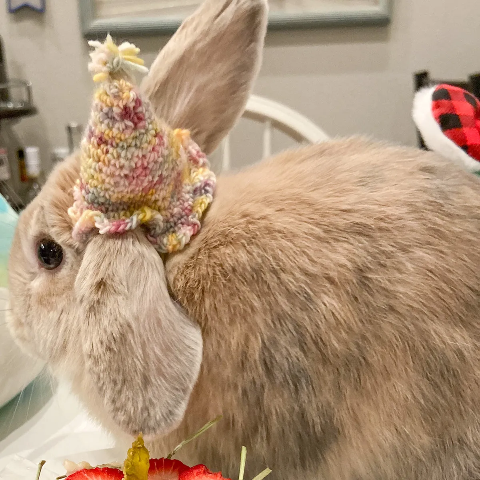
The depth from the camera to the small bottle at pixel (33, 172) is 112.1 centimeters.
